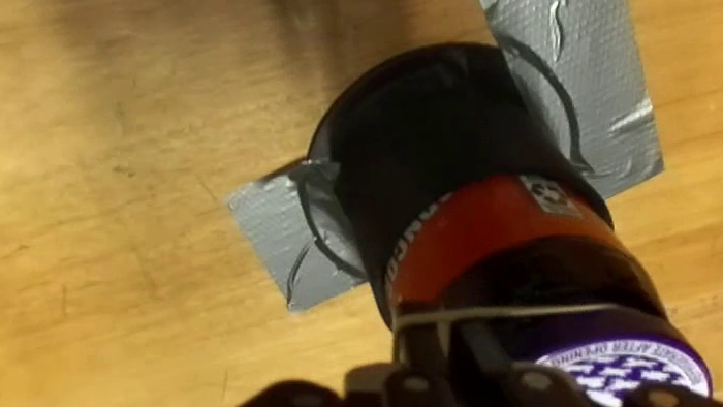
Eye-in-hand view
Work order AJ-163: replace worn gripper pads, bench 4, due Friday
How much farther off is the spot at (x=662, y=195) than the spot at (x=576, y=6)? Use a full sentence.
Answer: The distance from the camera to the spot at (x=662, y=195) exceeds that to the spot at (x=576, y=6) by 57 mm.
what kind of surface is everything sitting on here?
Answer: light wood surface
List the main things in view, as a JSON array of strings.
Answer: ["bottle", "black holder", "duct tape", "elastic band", "gripper", "wooden surface"]
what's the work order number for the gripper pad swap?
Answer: AJ-163
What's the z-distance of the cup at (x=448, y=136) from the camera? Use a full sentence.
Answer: From the viewpoint of this photo, the cup at (x=448, y=136) is 253 mm away.
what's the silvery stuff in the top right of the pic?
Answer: duct tape
